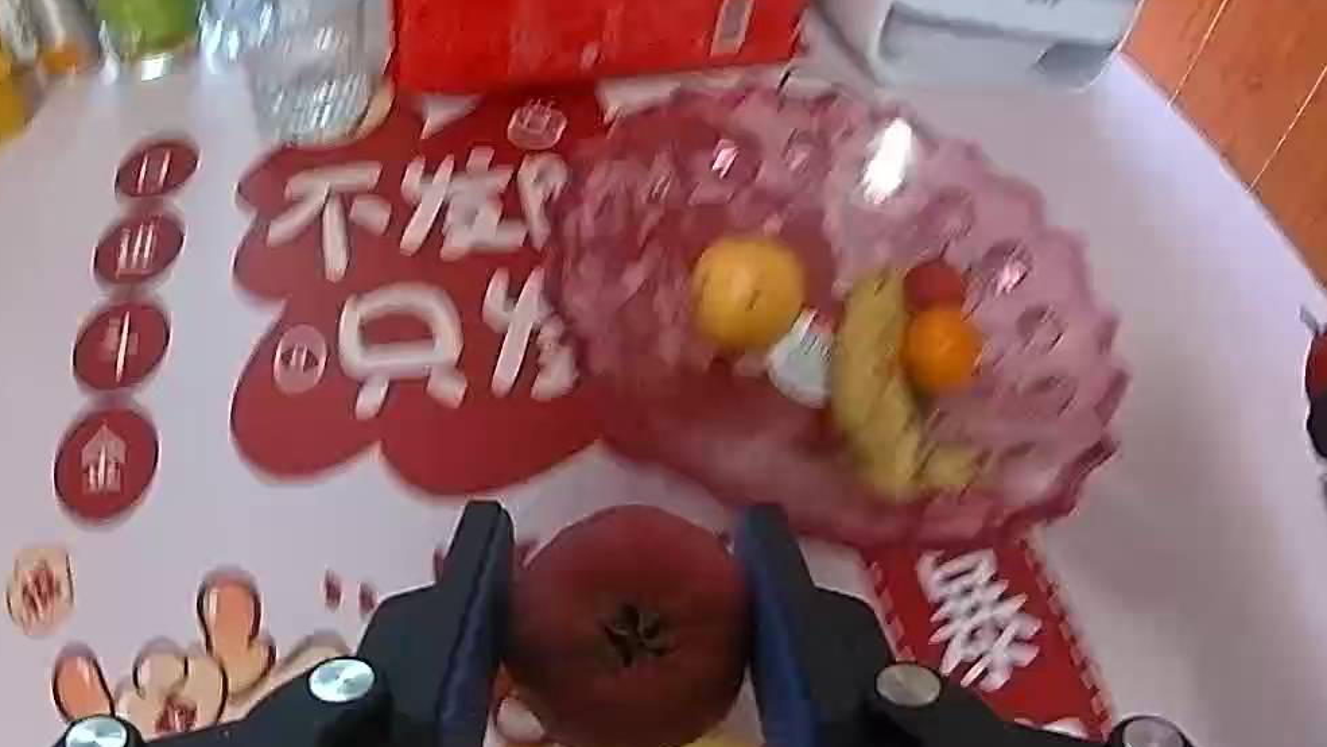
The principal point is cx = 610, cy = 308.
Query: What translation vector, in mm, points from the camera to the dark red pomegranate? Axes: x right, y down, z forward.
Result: (2, 41, 99)
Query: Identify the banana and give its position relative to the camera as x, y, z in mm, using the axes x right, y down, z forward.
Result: (115, 31, 341)
